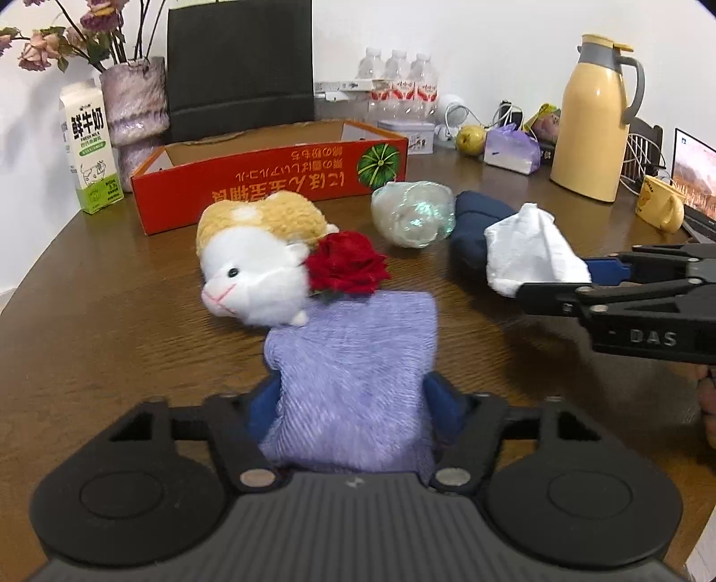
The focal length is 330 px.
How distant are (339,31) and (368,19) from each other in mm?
75

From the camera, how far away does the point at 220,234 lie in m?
0.200

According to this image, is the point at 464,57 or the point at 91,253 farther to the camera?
the point at 464,57

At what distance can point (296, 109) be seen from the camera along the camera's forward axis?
1.673 ft

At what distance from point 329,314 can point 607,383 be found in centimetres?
18.3

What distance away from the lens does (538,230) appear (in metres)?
0.183

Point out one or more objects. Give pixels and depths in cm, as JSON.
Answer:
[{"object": "wooden table", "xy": [112, 323], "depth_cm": 20.5}, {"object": "pouch", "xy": [353, 358], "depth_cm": 16.2}, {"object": "red box", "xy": [268, 179], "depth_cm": 34.2}]

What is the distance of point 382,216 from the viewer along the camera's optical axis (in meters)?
0.259

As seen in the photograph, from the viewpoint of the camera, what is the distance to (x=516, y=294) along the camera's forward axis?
0.182 metres

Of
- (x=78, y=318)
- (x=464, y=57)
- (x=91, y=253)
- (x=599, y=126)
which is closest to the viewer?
(x=78, y=318)

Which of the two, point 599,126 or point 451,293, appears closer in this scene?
point 451,293

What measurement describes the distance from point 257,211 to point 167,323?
0.331ft

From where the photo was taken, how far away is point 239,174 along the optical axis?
0.326m

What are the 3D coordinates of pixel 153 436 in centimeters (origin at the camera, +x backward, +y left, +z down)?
(-7.0, 5.3, 3.6)

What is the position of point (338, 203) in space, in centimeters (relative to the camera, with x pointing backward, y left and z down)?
(-37.8, 2.1, -11.1)

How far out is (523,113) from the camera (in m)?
0.785

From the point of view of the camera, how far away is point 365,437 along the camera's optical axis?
0.413 ft

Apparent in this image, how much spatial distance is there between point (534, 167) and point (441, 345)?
54.7 centimetres
